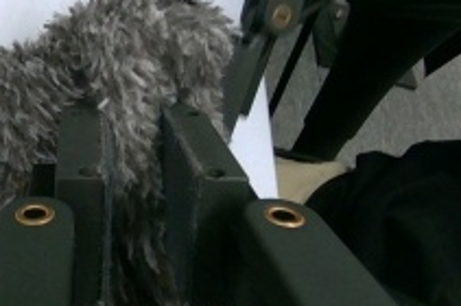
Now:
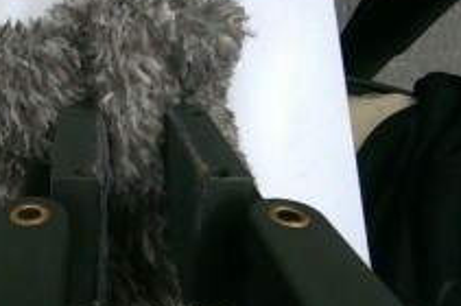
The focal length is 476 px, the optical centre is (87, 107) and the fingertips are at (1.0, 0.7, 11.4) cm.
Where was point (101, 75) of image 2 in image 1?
[97, 82]
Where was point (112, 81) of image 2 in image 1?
[107, 87]
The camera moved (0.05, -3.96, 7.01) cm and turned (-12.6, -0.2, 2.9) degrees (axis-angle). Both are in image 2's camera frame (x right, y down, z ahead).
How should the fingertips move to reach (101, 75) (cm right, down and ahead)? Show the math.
Same point in image 1: (97, 82)
Lens distortion: small
Corrected for the turn = (97, 82) rotated by (12.6, 0.2, -2.9) degrees = (95, -26)
Parallax in y = -26 - 75 = -101 px
Pixels from centre = -26 - 107 = -133 px
Depth = (focal length * move down - pixels from centre * move ahead) / parallax = (476 * (-3.96) - (-133) * 7.01) / (-101) = (-1884.96 - (-932.33)) / (-101) = -952.63 / (-101) = 9.4 cm
Right of the camera = (x - centre x) * depth / focal length = (101 - 87) * 9.4 / 476 = 0.3 cm
Down from the camera = (y - centre y) * depth / focal length = (75 - 107) * 9.4 / 476 = -0.6 cm
From the fingertips = (right, down, depth) - fingertips = (0.3, -0.6, 9.4) - (1.0, 0.7, 11.4) = (-0.7, -1.3, -2.0) cm
Between the fingers? no
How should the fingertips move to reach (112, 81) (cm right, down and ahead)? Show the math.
Same point in image 1: (107, 87)
Lens distortion: small
Corrected for the turn = (107, 87) rotated by (12.6, 0.2, -2.9) degrees = (106, -22)
Parallax in y = -22 - 81 = -103 px
Pixels from centre = -22 - 107 = -129 px
Depth = (focal length * move down - pixels from centre * move ahead) / parallax = (476 * (-3.96) - (-129) * 7.01) / (-103) = (-1884.96 - (-904.29)) / (-103) = -980.67 / (-103) = 9.5 cm
Right of the camera = (x - centre x) * depth / focal length = (112 - 87) * 9.5 / 476 = 0.5 cm
Down from the camera = (y - centre y) * depth / focal length = (81 - 107) * 9.5 / 476 = -0.5 cm
From the fingertips = (right, down, depth) - fingertips = (0.5, -0.5, 9.5) - (1.0, 0.7, 11.4) = (-0.5, -1.2, -1.9) cm
Between the fingers? maybe
